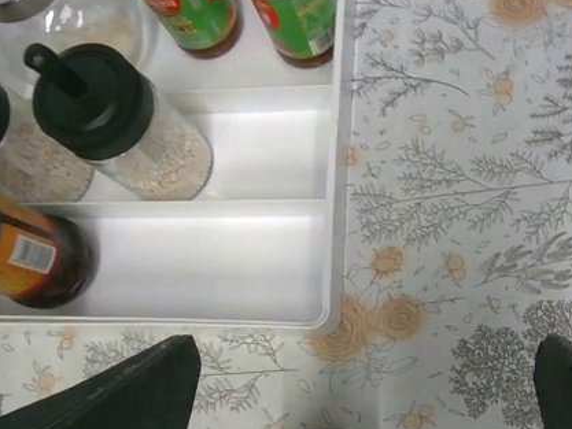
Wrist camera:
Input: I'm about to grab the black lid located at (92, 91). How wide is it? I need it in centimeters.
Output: roughly 7 centimeters
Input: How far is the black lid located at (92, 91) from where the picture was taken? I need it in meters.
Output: roughly 0.32 meters
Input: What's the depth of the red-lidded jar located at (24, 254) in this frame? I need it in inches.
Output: roughly 14 inches
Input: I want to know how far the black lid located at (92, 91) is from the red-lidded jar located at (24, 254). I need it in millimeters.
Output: roughly 109 millimeters
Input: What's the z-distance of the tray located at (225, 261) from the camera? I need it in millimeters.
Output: roughly 413 millimeters
